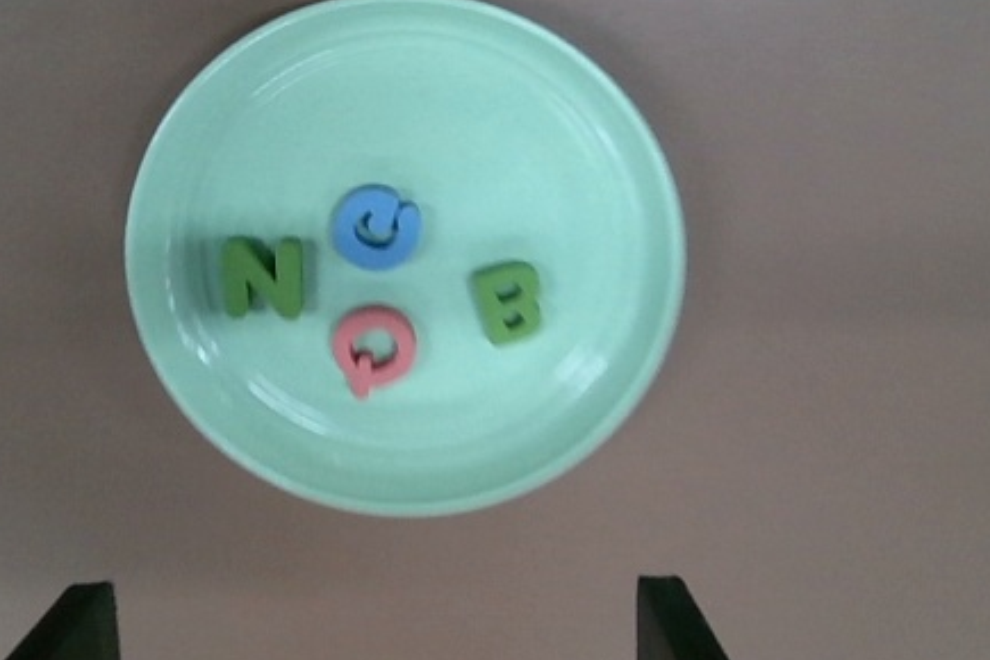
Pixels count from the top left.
1. find the forward offset of the green plate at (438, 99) from the fingertips along the approach axis
Measure in inches. Use a full sentence.
Projected onto the approach axis, the distance from the fingertips to the green plate comes to 6.5 inches.
2. vertical distance from gripper axis to the green plate (end-effector frame) in inches? Use a full sentence.
From the hand camera's perspective, the green plate is offset from the gripper centerline by 4.1 inches up.
3. Where is the green plate left-right relative to the gripper fingers, and how far in inches? Use a full sentence.
The arm's lateral step to align the jaws with the green plate is 0.5 inches right.
